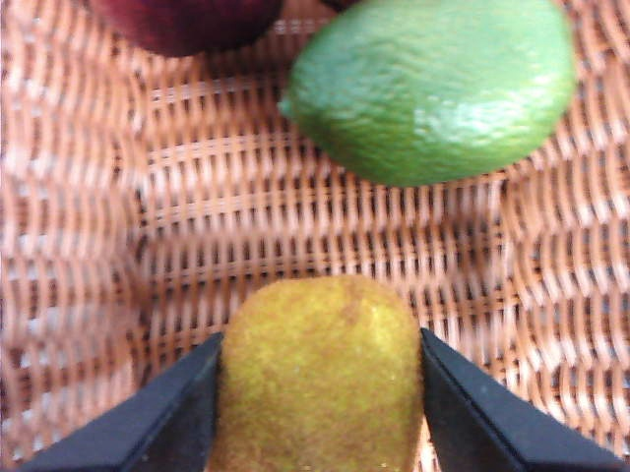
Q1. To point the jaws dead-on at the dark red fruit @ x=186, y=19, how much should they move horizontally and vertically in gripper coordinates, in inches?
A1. To line the gripper up with the dark red fruit @ x=186, y=19 in its own frame, it should move 1.5 in to the left and 3.3 in up.

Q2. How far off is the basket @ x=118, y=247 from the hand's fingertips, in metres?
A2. My estimate: 0.075 m.

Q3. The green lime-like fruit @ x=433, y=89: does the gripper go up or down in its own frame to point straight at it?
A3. To aim directly at the green lime-like fruit @ x=433, y=89, the end effector must shift, in its own frame, up.

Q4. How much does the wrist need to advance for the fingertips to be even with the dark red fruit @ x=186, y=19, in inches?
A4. 1.4 in or so.

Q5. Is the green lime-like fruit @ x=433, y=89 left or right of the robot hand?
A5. Right, that's it.

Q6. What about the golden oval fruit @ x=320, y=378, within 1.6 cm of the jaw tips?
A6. No

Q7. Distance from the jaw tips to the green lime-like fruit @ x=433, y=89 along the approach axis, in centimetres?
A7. 1.7 cm.

